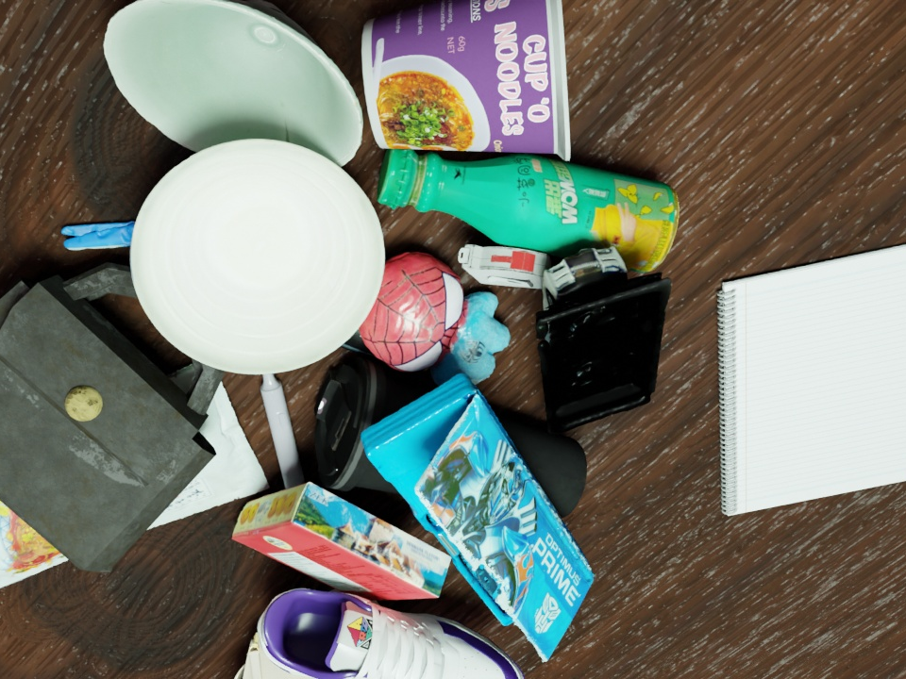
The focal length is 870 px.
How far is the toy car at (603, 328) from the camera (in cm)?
65.0
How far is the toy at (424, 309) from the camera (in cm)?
67.1
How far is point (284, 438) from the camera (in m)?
0.725
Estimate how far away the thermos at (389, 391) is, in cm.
71.3
